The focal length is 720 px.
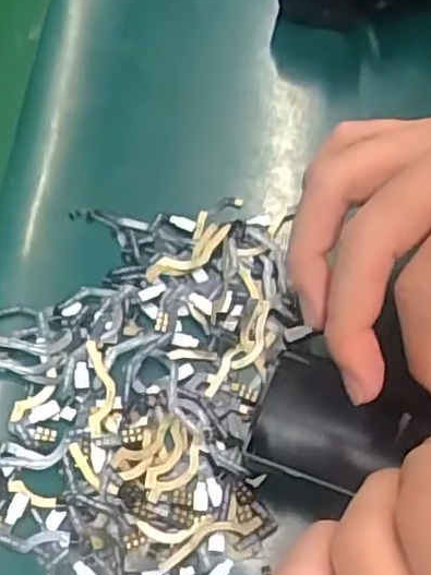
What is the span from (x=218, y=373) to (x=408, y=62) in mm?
199

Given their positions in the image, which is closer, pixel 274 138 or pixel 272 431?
pixel 272 431

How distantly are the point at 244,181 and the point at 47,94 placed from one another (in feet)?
0.320

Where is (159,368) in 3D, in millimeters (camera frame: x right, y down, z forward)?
(-21, 32, 272)

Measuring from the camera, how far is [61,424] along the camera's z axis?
26.0 cm

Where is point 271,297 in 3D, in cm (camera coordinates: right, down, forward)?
(2.3, 0.5, 29.2)

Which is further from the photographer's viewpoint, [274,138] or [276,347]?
[274,138]

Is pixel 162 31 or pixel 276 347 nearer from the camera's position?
pixel 276 347

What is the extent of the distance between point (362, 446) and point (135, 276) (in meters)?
0.112

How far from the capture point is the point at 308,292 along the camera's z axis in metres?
0.242

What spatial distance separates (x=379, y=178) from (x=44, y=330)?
5.35 inches

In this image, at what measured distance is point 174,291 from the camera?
28.2 cm

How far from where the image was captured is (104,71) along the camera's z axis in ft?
1.145

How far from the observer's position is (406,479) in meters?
0.195

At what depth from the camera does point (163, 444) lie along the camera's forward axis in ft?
0.845

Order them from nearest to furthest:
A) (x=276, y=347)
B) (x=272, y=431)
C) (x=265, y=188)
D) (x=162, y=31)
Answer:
1. (x=272, y=431)
2. (x=276, y=347)
3. (x=265, y=188)
4. (x=162, y=31)

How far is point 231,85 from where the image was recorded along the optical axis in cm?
34.9

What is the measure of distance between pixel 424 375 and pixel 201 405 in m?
0.084

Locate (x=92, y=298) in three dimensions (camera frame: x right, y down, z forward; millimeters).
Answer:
(-48, 6, 285)

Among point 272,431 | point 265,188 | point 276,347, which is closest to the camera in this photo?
point 272,431

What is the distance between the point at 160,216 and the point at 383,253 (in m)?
0.118

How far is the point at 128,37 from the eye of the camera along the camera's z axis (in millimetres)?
359

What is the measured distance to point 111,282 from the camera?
29.1cm
